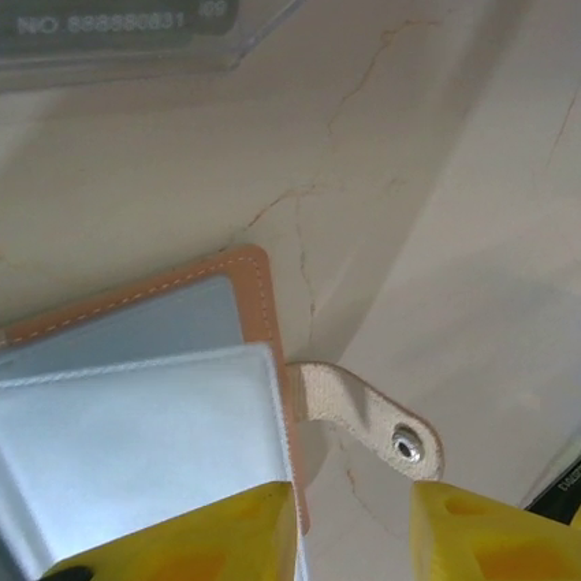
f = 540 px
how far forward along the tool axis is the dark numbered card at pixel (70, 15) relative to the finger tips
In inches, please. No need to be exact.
Close to 1 in.

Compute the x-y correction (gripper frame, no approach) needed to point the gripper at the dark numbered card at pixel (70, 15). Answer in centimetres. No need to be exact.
You'd move 5 cm left and 8 cm up.

